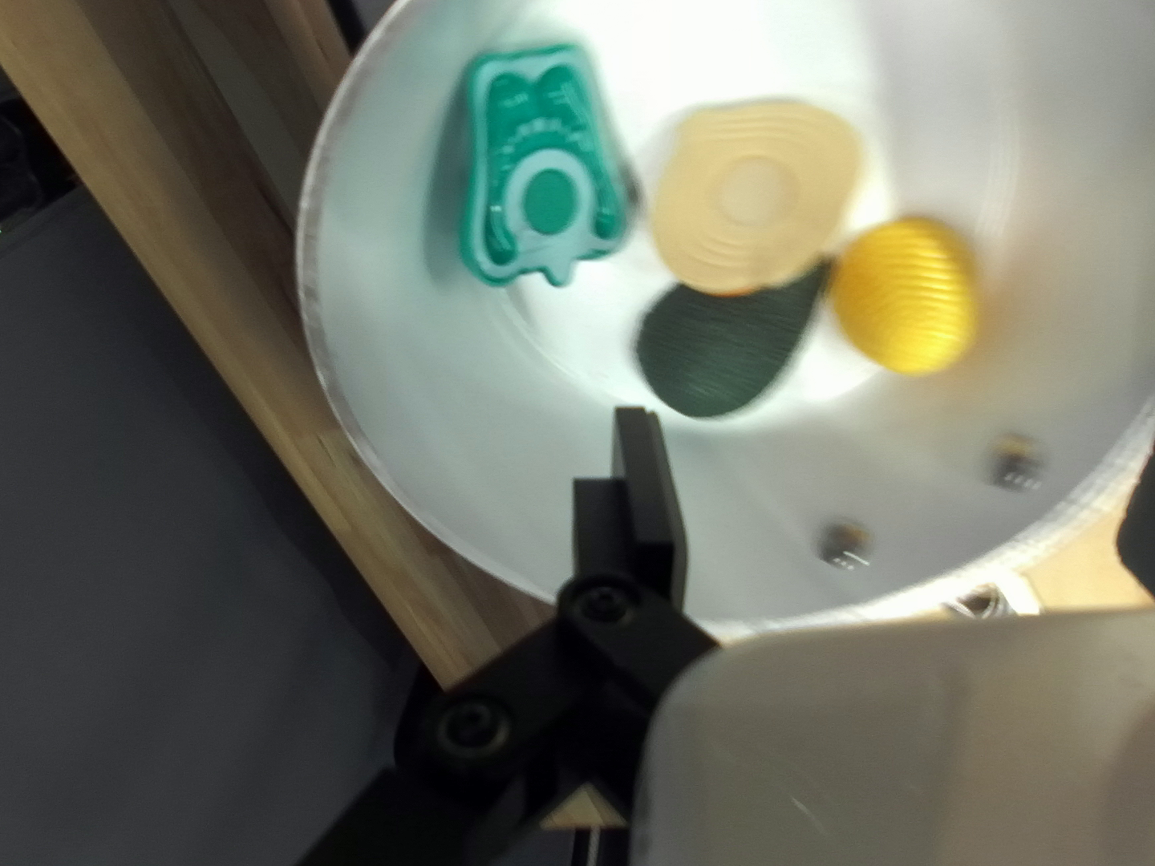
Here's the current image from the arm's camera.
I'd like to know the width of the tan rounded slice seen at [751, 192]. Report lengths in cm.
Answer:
Approximately 5.1 cm
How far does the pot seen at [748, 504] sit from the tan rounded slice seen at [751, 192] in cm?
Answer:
Approximately 9.3 cm
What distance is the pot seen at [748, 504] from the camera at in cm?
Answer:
Approximately 26.4 cm
